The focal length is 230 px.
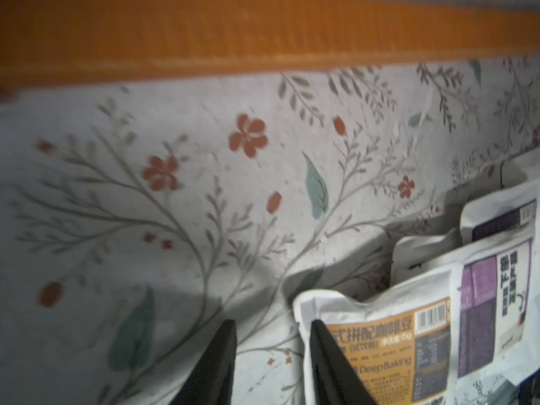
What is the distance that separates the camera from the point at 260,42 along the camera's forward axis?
0.066 m

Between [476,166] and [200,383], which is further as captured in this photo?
[476,166]

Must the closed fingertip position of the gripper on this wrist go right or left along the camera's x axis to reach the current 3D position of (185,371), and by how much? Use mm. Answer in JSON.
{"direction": "left", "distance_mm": 37}

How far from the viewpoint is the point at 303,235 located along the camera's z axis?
11.3 centimetres

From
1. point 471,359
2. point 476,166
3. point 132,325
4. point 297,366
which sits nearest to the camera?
point 132,325

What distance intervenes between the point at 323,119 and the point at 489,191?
17.4 centimetres

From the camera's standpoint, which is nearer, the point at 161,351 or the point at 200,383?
the point at 200,383

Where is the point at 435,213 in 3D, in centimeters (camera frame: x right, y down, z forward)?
(11.4, 0.7, 15.6)

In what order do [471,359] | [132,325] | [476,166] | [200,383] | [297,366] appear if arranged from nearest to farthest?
[200,383] < [132,325] < [297,366] < [471,359] < [476,166]

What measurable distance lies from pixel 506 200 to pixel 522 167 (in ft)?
0.182

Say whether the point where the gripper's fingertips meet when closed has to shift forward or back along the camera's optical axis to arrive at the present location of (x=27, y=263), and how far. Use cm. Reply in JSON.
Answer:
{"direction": "back", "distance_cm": 2.5}

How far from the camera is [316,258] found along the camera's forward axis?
0.387ft

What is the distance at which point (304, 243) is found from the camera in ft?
0.372

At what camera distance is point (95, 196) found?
7.6cm

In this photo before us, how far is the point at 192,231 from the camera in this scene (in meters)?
0.090

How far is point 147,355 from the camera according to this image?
8.9 cm

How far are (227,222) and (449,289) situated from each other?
0.404 ft

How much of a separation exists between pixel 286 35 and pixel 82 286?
102mm

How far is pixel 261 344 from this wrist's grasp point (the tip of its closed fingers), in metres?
0.022

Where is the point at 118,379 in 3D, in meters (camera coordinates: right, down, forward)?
(-0.057, 0.063, 0.086)

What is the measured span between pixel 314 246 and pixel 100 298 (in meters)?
0.091

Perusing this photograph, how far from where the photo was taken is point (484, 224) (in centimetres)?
15.3

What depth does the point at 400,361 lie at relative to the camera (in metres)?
0.115

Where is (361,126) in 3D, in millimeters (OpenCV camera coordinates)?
(48, -37, 119)

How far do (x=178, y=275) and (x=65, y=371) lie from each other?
1.80 inches

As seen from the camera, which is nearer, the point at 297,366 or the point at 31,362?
the point at 31,362

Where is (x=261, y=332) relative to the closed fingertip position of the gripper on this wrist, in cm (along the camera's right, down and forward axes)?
(-0.5, 0.9, 1.5)
